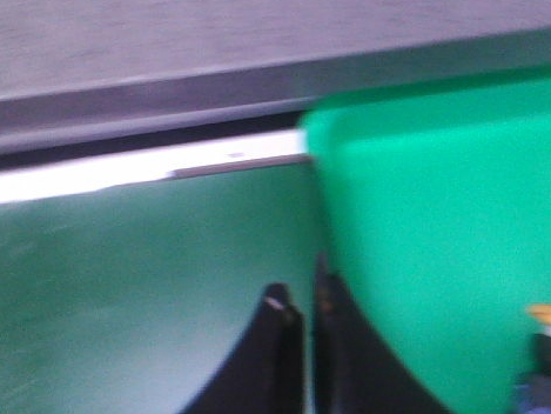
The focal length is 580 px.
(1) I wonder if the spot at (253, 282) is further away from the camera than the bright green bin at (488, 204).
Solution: nope
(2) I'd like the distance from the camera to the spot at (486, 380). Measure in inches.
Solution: 12.7 in
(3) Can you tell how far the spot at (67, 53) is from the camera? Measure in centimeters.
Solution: 30.9 cm
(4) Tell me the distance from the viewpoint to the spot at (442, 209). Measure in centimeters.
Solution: 35.6 cm
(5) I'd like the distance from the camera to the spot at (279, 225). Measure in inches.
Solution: 11.4 in
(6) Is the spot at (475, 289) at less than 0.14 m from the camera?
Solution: nope
